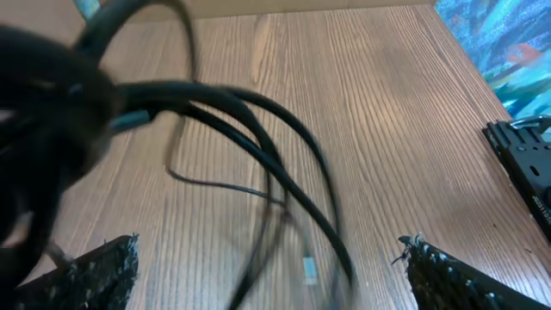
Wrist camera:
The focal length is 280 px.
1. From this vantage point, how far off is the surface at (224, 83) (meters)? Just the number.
0.543
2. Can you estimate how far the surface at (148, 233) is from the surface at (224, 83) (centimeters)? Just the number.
30.7
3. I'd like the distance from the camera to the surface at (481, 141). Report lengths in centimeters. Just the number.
42.9
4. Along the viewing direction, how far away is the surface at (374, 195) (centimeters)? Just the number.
38.7
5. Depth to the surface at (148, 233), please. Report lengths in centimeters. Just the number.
37.1
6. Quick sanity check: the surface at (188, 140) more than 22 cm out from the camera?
yes
